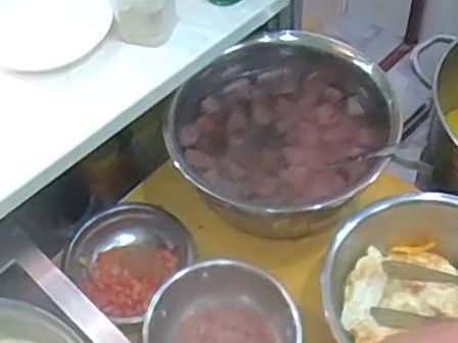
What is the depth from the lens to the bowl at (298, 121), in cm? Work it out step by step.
Edges: (220, 216), (375, 63)
True size across the view: about 28.9 cm
Apparent size = sqrt((375 - 220)^2 + (216 - 63)^2) = 218 px
Focal length: about 650 px
Depth = focal length * true size / apparent size = 650 * 28.9 / 218 = 86.2 cm
